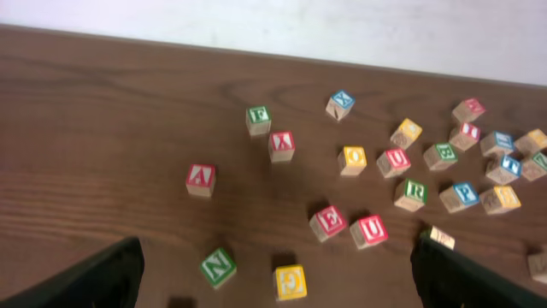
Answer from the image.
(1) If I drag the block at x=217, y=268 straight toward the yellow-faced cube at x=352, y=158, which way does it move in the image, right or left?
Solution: right
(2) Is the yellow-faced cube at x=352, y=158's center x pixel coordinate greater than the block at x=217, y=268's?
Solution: yes
